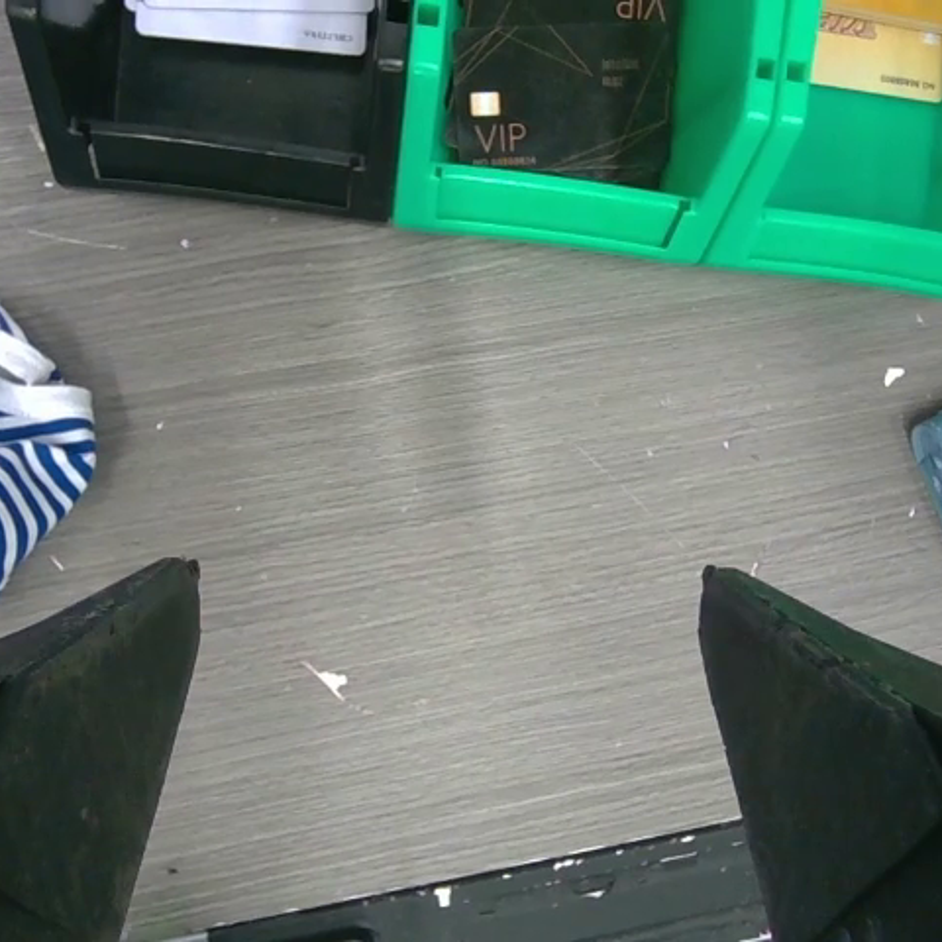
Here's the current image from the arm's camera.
Q: lateral offset of the dark card at (x=562, y=89) from the end effector's fingertips. No need to be exact. Reply in plain English.
Close to 4 centimetres to the right.
how far till the fingertips are even with the dark card at (x=562, y=89)
No need to be exact. Reply in plain English.
The dark card at (x=562, y=89) is 25 centimetres ahead.
